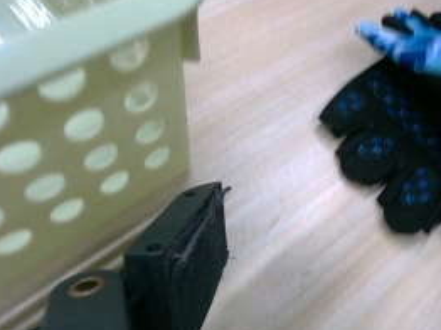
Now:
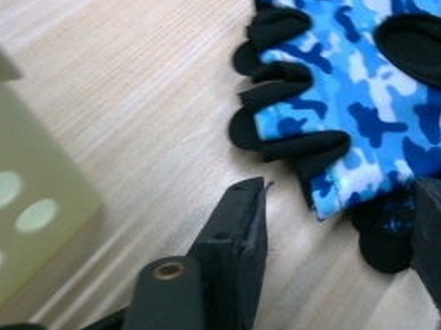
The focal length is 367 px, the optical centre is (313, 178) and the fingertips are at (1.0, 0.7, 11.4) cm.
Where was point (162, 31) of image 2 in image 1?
[252, 51]
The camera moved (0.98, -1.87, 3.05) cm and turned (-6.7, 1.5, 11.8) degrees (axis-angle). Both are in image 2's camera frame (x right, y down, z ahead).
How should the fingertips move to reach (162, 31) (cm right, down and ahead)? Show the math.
Match in image 1: (252, 51)
Lens distortion: small
Corrected for the turn = (252, 51) rotated by (6.7, -1.5, -11.8) degrees = (208, 17)
Shift in x = 208 − 162 = 46 px
Pixels from centre = 208 − 313 = -105 px
Depth = (focal length × move right − pixels from centre × move ahead) / shift = (367 × 0.98 − (-105) × 3.05) / 46 = (359.66 − (-320.25)) / 46 = 679.91 / 46 = 14.8 cm
Right of the camera = (x − centre x) × depth / focal length = (162 − 313) × 14.8 / 367 = -6.1 cm
Down from the camera = (y − centre y) × depth / focal length = (31 − 178) × 14.8 / 367 = -5.9 cm
From the fingertips = (right, down, depth) − fingertips = (-6.1, -5.9, 14.8) − (1.0, 0.7, 11.4) = (-7.1, -6.6, 3.4) cm
Between the fingers? no
